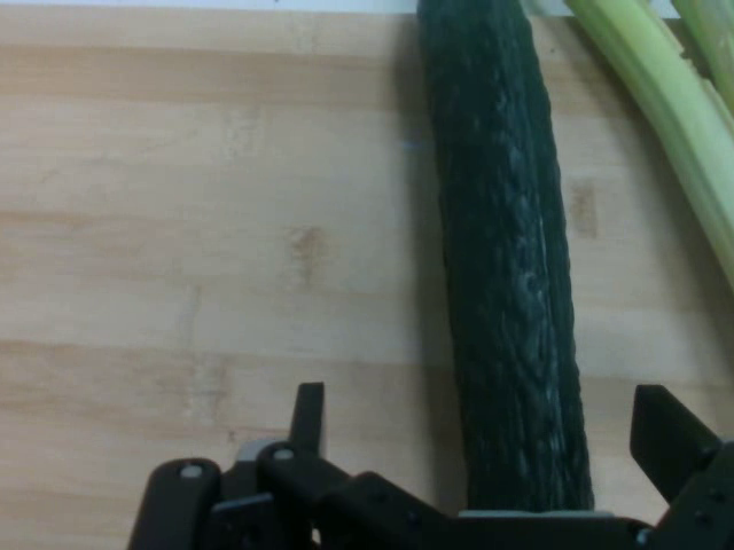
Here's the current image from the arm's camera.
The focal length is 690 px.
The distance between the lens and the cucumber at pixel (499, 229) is 20.6cm.
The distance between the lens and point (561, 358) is 19.7cm.
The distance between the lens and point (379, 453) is 22.4cm.
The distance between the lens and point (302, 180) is 25.6cm.
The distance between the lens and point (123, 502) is 22.3cm.
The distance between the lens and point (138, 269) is 24.8cm.
